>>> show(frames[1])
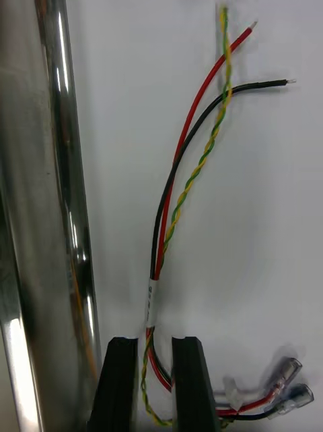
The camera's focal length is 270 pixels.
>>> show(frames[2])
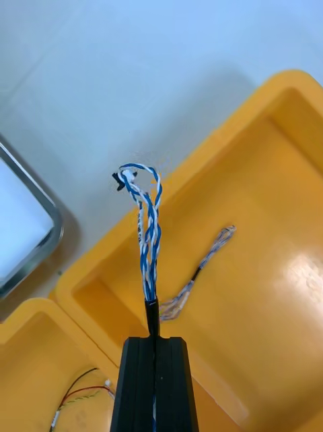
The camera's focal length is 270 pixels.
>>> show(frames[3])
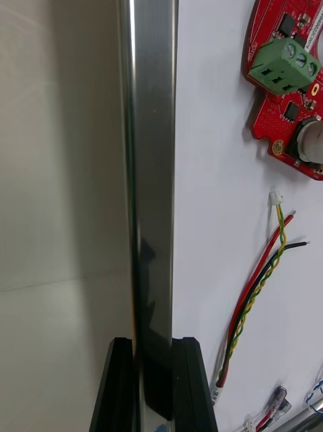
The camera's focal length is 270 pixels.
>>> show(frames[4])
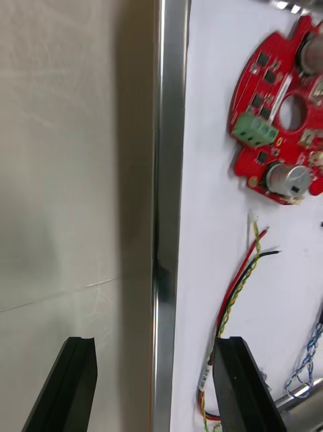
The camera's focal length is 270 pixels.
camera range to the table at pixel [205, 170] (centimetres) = 13.9
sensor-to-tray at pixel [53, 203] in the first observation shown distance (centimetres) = 10.5
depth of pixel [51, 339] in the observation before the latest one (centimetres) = 11.6
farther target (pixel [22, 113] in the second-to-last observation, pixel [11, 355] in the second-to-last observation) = pixel [11, 355] in the second-to-last observation
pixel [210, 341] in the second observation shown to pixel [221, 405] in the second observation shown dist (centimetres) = 8.4
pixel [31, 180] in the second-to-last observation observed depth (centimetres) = 9.2
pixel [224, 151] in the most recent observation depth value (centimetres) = 14.1
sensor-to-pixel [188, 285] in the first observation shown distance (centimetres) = 11.6
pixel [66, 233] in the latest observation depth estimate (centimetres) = 11.7
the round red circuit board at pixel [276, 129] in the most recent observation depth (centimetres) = 13.8
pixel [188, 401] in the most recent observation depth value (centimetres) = 19.3
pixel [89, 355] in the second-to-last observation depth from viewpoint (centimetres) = 12.8
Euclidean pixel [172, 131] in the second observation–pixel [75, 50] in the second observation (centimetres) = 14.6
